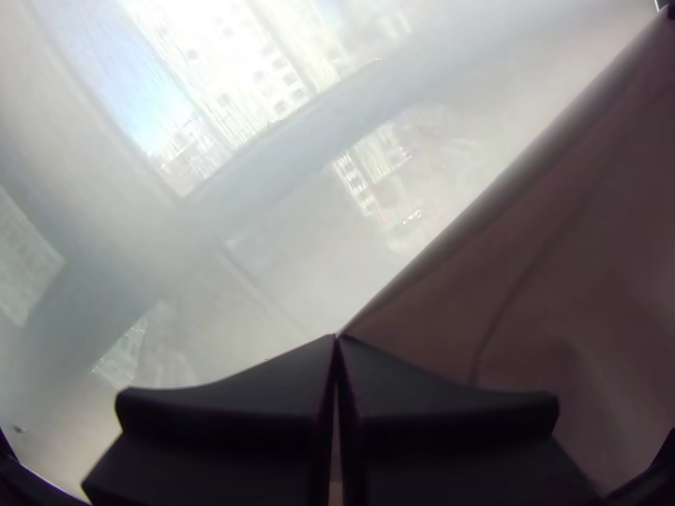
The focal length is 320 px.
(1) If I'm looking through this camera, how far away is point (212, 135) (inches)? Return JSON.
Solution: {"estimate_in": 9.7}
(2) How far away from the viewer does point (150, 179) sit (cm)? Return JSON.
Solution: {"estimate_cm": 23.8}
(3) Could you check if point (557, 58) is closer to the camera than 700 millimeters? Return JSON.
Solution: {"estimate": true}
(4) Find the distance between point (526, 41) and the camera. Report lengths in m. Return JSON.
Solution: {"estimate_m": 0.305}
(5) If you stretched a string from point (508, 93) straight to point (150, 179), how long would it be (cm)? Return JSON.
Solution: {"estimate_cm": 39.7}
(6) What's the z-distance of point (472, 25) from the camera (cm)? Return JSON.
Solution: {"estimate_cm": 28.7}
